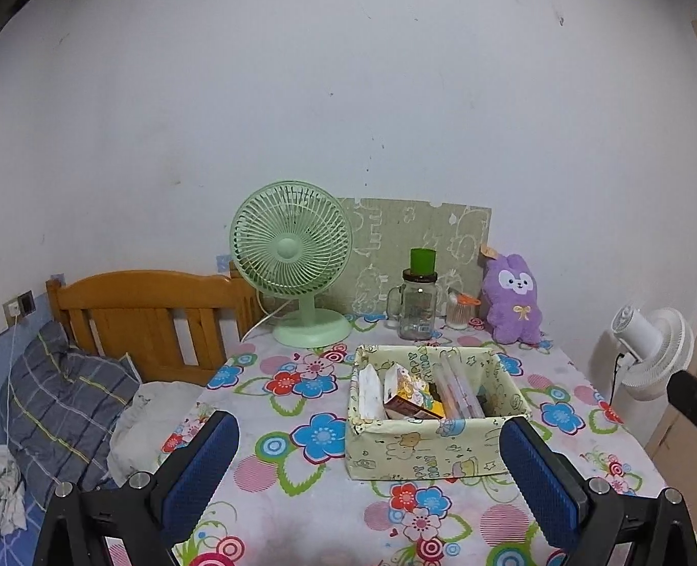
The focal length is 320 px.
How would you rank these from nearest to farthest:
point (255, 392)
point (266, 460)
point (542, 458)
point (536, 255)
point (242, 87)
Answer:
point (542, 458) → point (266, 460) → point (255, 392) → point (242, 87) → point (536, 255)

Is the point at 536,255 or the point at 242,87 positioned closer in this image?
the point at 242,87

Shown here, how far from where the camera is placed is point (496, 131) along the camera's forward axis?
633 mm

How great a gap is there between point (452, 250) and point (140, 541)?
760 millimetres

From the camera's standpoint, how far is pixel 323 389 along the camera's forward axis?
481 millimetres

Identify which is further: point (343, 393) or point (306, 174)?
point (306, 174)

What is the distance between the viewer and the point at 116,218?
0.76m

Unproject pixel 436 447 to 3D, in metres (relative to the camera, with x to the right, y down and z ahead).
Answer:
(0.088, 0.164, 0.276)

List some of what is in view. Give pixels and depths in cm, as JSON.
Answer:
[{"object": "fabric box", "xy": [434, 458], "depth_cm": 28.1}]

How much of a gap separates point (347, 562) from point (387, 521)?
2.49 inches

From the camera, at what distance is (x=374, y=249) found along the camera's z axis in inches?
29.27

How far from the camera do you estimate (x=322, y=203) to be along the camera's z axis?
1.670 feet

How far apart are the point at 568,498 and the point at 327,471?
0.33m

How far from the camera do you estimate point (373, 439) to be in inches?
10.72

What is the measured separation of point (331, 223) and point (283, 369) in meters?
0.27

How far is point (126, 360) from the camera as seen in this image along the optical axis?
0.82m

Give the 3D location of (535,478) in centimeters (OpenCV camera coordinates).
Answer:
(5.5, 5.6, 6.7)

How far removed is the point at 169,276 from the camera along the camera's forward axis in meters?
0.76
